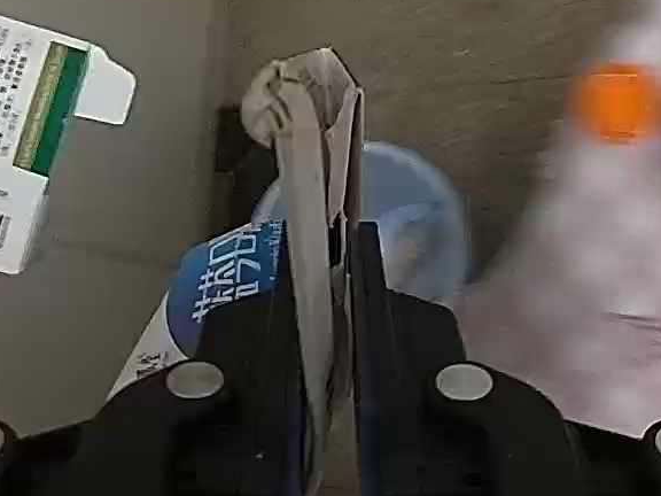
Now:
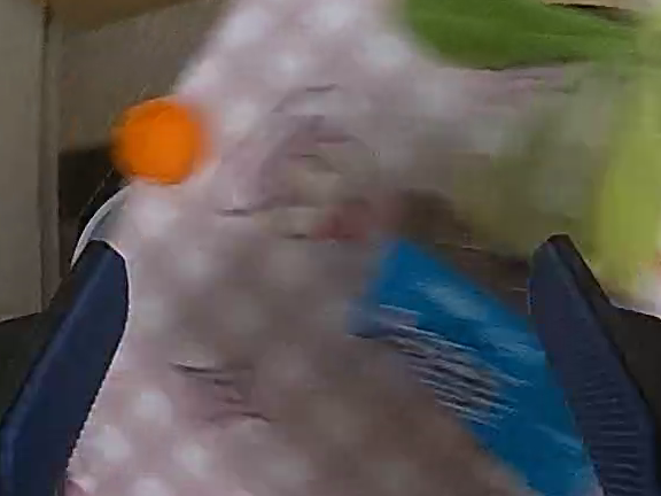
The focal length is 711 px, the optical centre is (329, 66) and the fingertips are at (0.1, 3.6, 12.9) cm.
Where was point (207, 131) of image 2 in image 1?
[647, 99]
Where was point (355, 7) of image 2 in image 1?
out of view
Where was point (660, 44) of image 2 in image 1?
out of view
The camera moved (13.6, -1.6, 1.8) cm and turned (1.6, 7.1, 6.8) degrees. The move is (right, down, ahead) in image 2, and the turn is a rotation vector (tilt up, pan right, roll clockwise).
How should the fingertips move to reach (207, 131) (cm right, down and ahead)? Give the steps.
In image 1: (647, 99)
Lens distortion: too large to triangulate
Estimated depth ≈ 24.6 cm
Right of the camera = (x - centre x) · depth / focal length = (207 - 329) · 24.6 / 711 = -4.2 cm
Down from the camera = (y - centre y) · depth / focal length = (131 - 66) · 24.6 / 711 = 2.2 cm
Offset = (right, down, depth) - fingertips = (-4.2, 2.2, 24.6) - (0.1, 3.6, 12.9) = (-4.3, -1.4, 11.7) cm
Between the fingers? no
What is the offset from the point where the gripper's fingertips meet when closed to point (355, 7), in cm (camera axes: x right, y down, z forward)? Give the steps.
In image 1: out of view, so can't triangulate
Estimated depth ≈ 24.4 cm
Right of the camera = (x - centre x) · depth / focal length = (355 - 329) · 24.4 / 711 = 0.9 cm
Down from the camera = (y - centre y) · depth / focal length = (7 - 66) · 24.4 / 711 = -2.0 cm
Offset = (right, down, depth) - fingertips = (0.9, -2.0, 24.4) - (0.1, 3.6, 12.9) = (0.8, -5.6, 11.5) cm
Between the fingers? no
